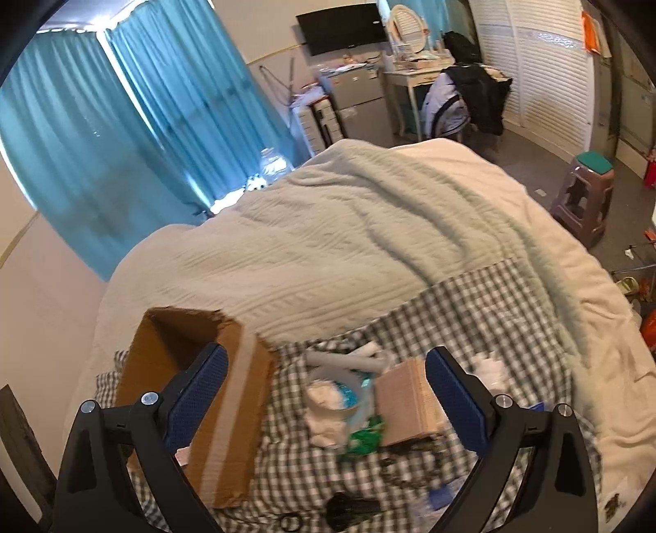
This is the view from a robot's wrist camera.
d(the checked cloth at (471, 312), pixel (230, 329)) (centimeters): 34.5
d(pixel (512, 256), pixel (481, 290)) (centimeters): 8.3
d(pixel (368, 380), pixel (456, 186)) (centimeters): 40.3
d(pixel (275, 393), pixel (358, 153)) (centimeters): 59.4
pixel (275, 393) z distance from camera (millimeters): 361
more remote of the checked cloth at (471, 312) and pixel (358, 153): pixel (358, 153)
